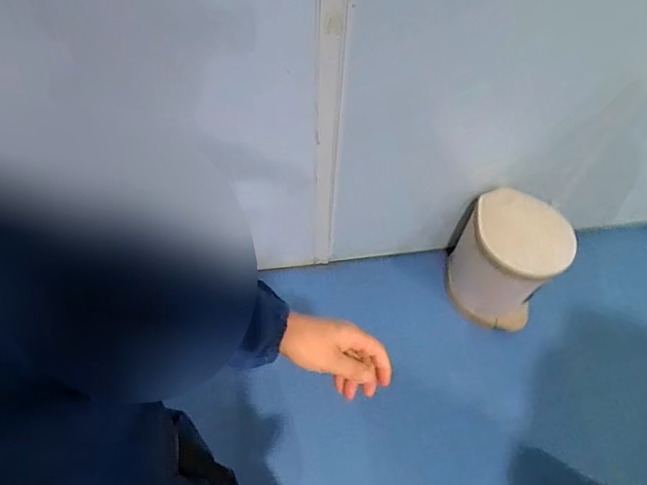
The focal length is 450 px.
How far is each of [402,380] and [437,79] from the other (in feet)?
2.871

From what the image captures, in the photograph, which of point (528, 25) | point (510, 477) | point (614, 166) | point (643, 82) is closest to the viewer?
point (528, 25)

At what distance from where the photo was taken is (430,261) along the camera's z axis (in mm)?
1579

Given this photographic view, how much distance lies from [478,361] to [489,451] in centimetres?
25.8

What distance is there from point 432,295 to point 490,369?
28.7 centimetres

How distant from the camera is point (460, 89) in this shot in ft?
3.736

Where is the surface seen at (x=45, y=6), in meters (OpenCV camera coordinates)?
(-0.476, -0.403, 0.763)

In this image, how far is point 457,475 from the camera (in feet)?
4.095

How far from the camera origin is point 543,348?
1.415 m

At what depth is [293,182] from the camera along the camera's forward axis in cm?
124.1

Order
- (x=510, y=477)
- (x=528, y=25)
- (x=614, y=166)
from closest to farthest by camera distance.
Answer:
(x=528, y=25) < (x=510, y=477) < (x=614, y=166)

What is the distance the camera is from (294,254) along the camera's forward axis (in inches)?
58.45

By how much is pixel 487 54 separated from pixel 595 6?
23.1 centimetres

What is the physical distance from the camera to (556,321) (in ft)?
4.820

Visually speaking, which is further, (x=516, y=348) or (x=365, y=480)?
(x=516, y=348)

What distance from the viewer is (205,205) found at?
129.3cm

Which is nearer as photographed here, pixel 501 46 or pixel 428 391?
pixel 501 46

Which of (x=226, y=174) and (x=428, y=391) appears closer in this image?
(x=226, y=174)

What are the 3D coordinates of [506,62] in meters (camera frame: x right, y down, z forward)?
(0.446, -0.438, 1.087)

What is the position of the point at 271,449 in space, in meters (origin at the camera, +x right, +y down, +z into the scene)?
(-0.144, 0.567, 1.223)

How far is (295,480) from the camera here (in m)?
1.203

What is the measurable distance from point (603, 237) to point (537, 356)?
0.550 metres

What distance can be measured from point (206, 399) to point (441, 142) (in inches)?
37.68
